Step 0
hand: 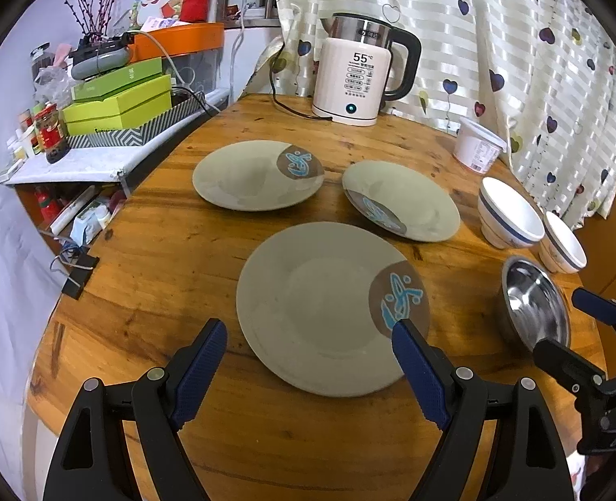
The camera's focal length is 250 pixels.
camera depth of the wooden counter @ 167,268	0.192 m
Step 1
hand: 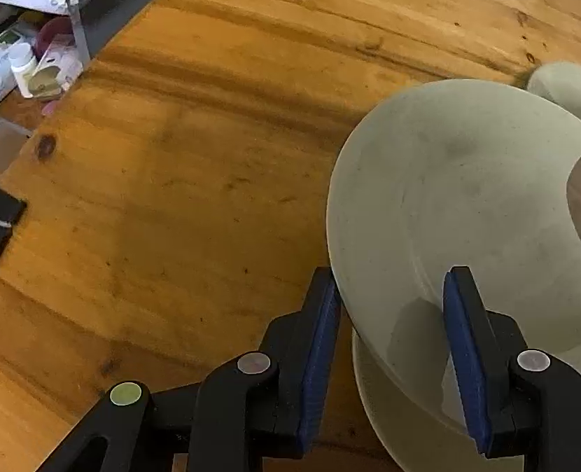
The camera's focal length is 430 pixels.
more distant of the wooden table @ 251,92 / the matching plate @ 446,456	the wooden table
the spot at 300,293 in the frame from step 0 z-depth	0.190 m
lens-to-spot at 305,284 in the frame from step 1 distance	0.177 m
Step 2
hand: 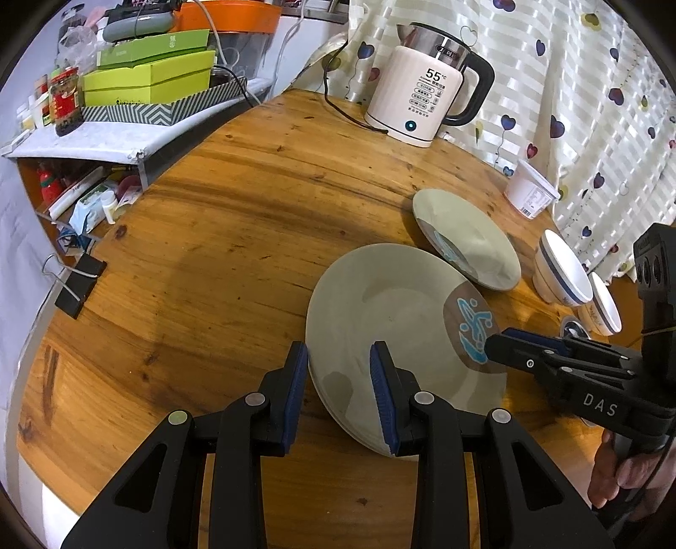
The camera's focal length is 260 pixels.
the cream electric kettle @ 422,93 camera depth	0.337 m
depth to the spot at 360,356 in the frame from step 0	0.160 m
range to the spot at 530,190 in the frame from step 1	0.152 m
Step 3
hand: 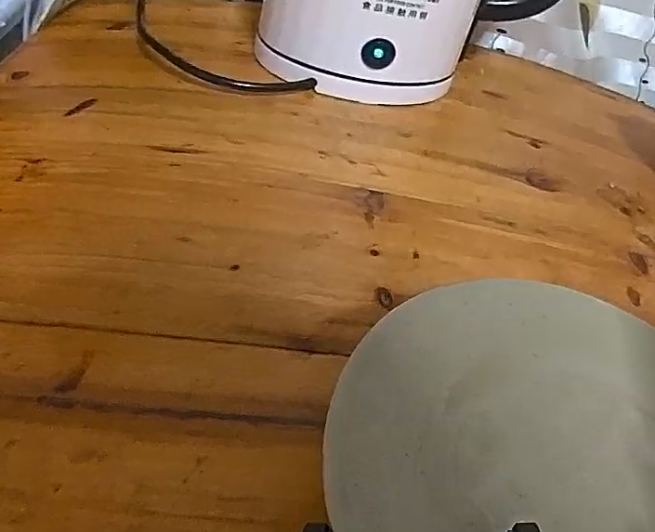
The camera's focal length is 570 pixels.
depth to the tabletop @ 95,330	0.201 m
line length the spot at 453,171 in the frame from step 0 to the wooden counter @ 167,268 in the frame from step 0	0.475 m
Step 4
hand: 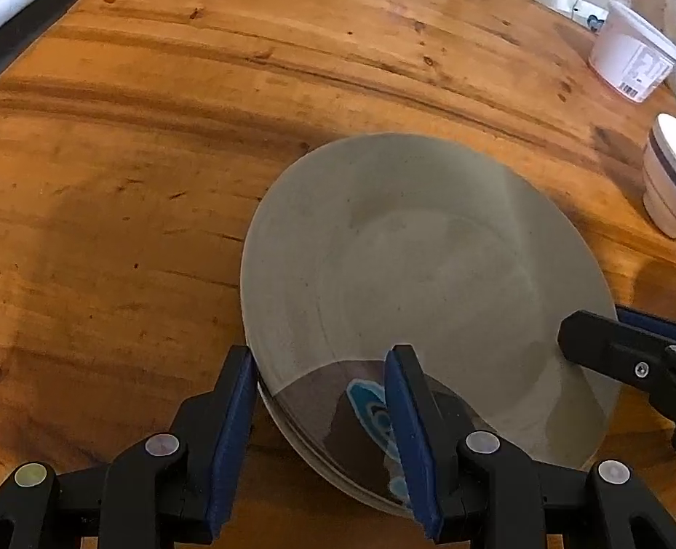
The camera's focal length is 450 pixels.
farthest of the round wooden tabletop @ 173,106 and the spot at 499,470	the round wooden tabletop @ 173,106
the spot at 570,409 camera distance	0.148 m
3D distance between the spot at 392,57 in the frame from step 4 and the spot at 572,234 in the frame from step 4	0.193 m
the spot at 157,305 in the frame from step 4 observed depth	0.157 m
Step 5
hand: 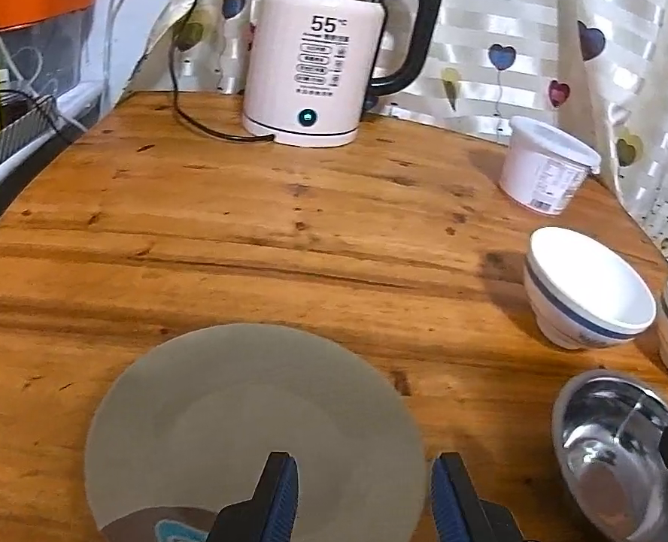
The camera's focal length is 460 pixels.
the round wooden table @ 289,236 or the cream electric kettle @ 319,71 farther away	the cream electric kettle
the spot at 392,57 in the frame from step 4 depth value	0.295 m
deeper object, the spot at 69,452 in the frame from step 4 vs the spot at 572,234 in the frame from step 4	the spot at 572,234 in the frame from step 4
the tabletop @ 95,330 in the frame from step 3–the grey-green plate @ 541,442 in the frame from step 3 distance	0.159 m
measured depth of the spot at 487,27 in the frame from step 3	0.490 m
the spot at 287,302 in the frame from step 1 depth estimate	0.173 m
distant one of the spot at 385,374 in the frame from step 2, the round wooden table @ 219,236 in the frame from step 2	the round wooden table @ 219,236 in the frame from step 2
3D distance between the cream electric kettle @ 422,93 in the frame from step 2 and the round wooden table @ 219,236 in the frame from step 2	0.403 m
